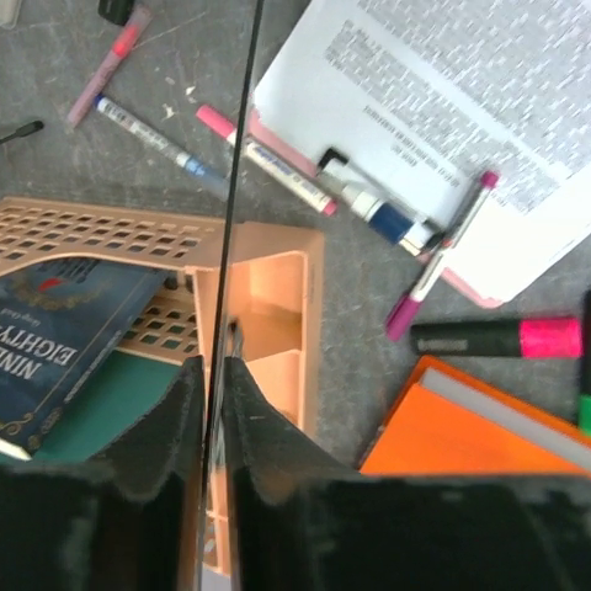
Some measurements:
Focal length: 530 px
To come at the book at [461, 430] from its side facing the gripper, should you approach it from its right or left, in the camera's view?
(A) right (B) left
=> (B)
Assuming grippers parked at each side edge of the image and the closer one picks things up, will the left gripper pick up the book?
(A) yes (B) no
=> (B)
